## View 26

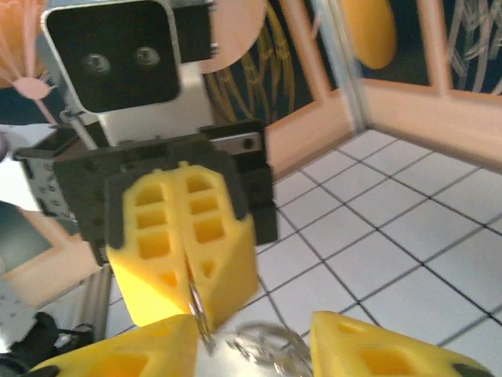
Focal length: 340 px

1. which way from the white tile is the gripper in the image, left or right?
Left
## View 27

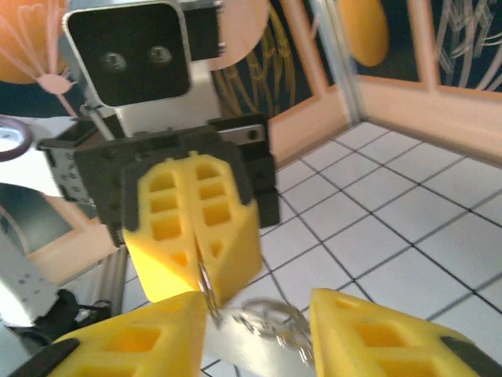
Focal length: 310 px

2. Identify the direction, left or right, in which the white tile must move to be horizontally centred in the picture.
Left
